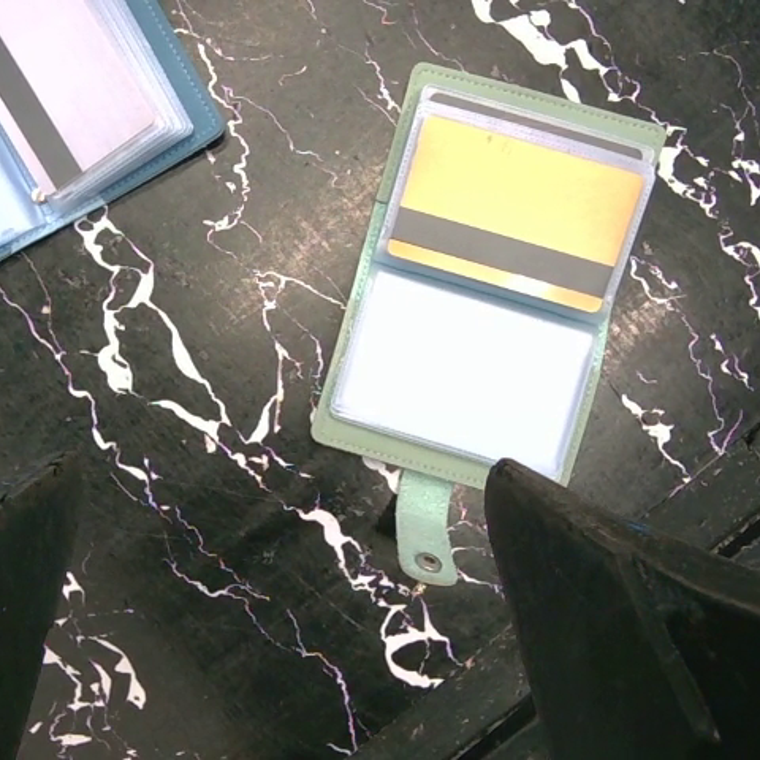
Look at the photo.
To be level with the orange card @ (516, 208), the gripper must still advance 13.7 centimetres.
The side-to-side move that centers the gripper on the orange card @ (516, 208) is 8.8 centimetres to the right.
